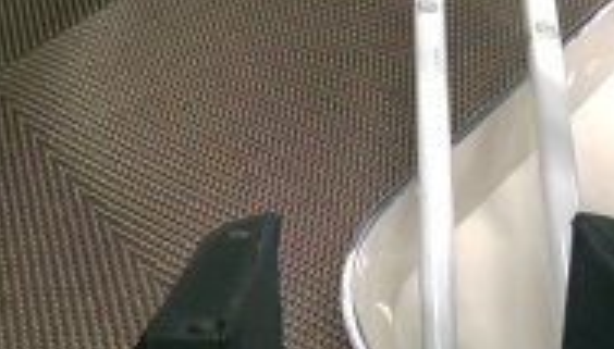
- Quick one: pixel (194, 288) or pixel (573, 92), which is farther out from the camera?
- Pixel (573, 92)
- Quick one: pixel (243, 132) or pixel (161, 282), which is farther out from the camera?
- Pixel (243, 132)
- Quick one: pixel (8, 226) or pixel (370, 262), which is farther out from the camera?
- Pixel (8, 226)
